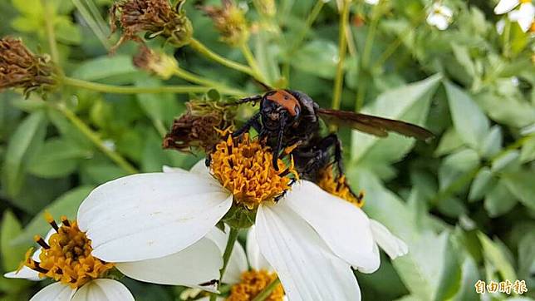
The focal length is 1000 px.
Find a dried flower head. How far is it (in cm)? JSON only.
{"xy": [199, 125], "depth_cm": 10.9}
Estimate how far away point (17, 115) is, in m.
0.171
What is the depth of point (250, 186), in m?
0.104
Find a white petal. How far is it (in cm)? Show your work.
Location: (151, 214)
Endpoints: (80, 228), (231, 198)
Apparent size = √((231 - 80)² + (228 - 198)²) = 154 px
Actual size ≈ 1.5 cm
Distance from the camera = focal length · actual size / apparent size = 1000 · 1.5 / 154 = 9.7 cm
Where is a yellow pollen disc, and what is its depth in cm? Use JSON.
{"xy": [67, 257], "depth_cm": 10.6}
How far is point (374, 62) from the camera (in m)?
0.169
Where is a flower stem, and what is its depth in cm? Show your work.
Location: (134, 88)
Endpoints: (60, 80), (241, 93)
Apparent size = √((241 - 60)² + (93 - 80)²) = 181 px
Actual size ≈ 2.4 cm
Distance from the camera = focal length · actual size / apparent size = 1000 · 2.4 / 181 = 13.3 cm
